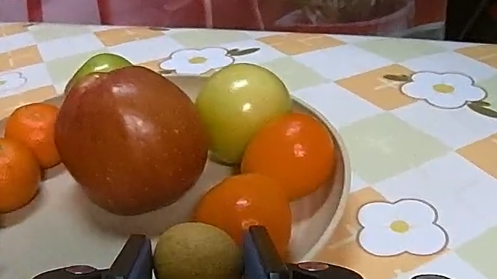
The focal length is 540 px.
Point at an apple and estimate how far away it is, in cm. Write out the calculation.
Location: (128, 132)
Edge pixels: (86, 77), (176, 198)
Apparent span = √((176 − 86)² + (198 − 77)²) = 151 px
True span ≈ 6.5 cm
Depth = focal length × true span / apparent span = 540 × 6.5 / 151 = 23.2 cm
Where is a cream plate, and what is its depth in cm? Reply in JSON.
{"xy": [60, 227], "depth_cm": 23.4}
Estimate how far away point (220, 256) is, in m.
0.13
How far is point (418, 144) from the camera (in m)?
0.27
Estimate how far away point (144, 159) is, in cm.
21.4
